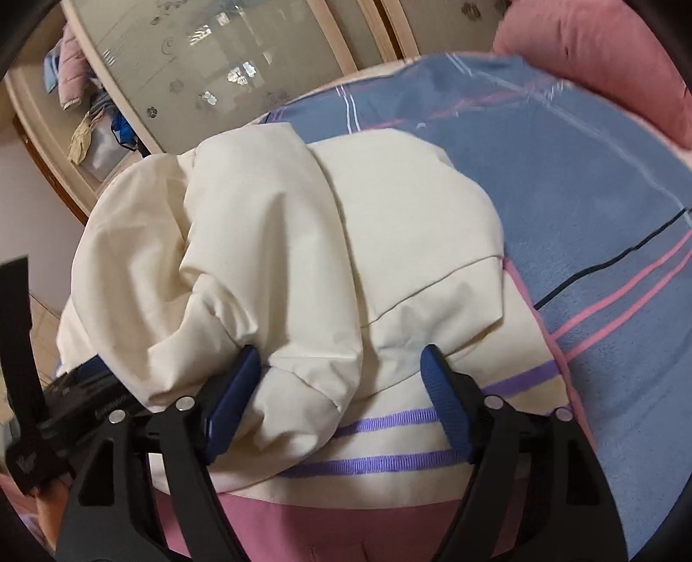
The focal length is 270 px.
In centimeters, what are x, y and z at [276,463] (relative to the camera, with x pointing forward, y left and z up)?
(8.4, 2.6, -7.1)

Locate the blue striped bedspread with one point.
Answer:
(584, 182)

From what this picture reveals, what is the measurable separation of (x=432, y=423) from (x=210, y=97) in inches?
40.75

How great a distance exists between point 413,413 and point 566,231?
154mm

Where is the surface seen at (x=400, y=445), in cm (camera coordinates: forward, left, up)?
(8.3, -2.1, -6.0)

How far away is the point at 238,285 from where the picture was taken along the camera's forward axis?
9.5 cm

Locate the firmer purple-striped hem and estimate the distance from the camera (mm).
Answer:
(389, 437), 87 mm

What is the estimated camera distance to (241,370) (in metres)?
0.087

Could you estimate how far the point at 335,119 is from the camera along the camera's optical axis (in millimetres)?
412

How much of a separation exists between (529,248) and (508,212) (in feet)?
0.128

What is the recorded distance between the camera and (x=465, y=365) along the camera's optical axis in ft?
0.326

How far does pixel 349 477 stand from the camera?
3.19 inches

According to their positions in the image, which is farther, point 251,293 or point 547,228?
point 547,228

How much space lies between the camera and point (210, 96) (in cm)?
67.3

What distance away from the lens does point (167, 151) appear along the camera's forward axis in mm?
788

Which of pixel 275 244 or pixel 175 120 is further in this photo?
pixel 175 120

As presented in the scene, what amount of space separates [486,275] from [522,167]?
163 millimetres

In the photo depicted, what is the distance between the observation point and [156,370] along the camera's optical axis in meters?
0.077
